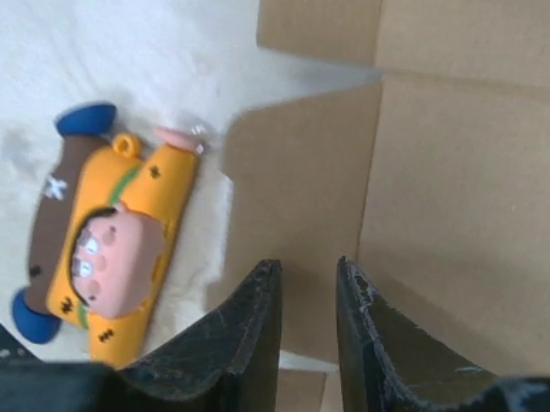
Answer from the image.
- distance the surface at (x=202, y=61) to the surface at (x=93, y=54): 1.9 inches
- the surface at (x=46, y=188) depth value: 7.9 inches
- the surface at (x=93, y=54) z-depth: 8.7 inches
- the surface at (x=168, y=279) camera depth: 8.4 inches
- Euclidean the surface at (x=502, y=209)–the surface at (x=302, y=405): 3.3 inches
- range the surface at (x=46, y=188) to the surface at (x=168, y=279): 2.1 inches
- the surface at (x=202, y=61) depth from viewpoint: 8.0 inches
